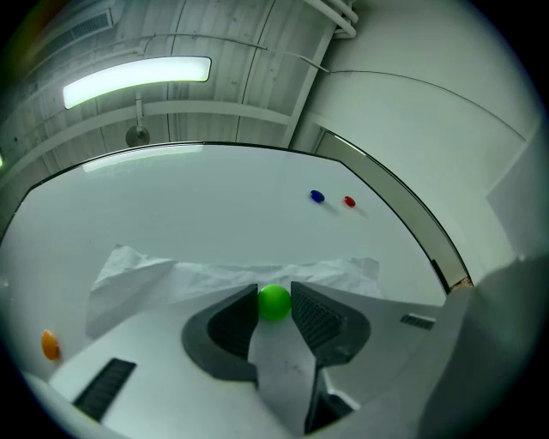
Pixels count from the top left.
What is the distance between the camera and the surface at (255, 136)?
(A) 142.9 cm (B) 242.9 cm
(A)
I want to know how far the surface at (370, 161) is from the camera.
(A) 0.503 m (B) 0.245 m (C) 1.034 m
(C)
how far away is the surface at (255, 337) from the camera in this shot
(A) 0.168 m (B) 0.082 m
(B)
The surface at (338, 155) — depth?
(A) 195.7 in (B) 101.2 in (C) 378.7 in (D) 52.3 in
(D)
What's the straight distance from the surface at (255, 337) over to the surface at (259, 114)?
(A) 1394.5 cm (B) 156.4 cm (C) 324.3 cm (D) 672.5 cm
(B)
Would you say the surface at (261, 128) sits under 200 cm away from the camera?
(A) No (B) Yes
(B)
